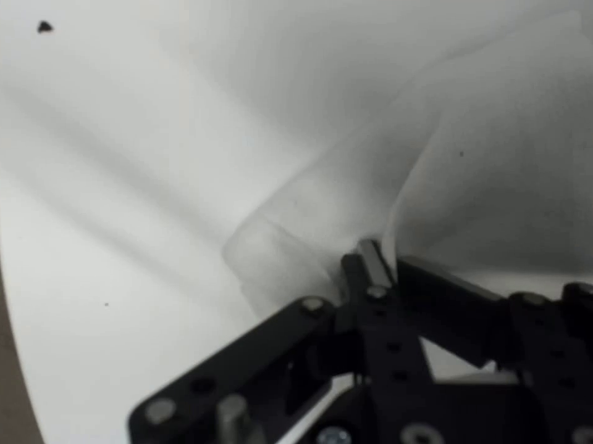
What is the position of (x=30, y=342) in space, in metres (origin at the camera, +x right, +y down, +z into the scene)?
(-0.116, 0.053, 0.199)

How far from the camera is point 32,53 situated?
0.165 m

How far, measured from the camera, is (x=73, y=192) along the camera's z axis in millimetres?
179

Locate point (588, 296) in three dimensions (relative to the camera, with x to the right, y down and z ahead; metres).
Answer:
(0.078, 0.020, 0.121)

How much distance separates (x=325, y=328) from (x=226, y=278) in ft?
0.260

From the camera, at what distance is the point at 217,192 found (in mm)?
176

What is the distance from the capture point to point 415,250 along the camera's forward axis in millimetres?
163

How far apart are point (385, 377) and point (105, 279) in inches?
5.55

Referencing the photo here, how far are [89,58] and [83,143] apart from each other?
0.102 ft

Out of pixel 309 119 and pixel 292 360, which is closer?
pixel 292 360

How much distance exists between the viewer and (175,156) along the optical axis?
17.3 centimetres

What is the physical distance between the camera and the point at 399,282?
0.148m

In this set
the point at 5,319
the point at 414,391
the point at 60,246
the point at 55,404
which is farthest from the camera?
the point at 5,319

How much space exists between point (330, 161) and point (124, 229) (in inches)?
3.42

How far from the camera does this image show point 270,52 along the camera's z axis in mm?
161

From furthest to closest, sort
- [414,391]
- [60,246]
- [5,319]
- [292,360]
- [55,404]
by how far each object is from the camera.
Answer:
1. [5,319]
2. [55,404]
3. [60,246]
4. [292,360]
5. [414,391]

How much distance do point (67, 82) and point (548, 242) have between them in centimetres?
18.3

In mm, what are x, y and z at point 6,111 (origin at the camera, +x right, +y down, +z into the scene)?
(-109, -42, 171)

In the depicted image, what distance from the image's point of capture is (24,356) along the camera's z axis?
0.200 metres

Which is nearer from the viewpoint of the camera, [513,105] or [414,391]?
[414,391]

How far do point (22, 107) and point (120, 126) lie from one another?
37mm

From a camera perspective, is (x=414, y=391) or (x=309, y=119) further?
(x=309, y=119)

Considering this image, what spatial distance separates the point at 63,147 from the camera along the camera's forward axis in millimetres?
174
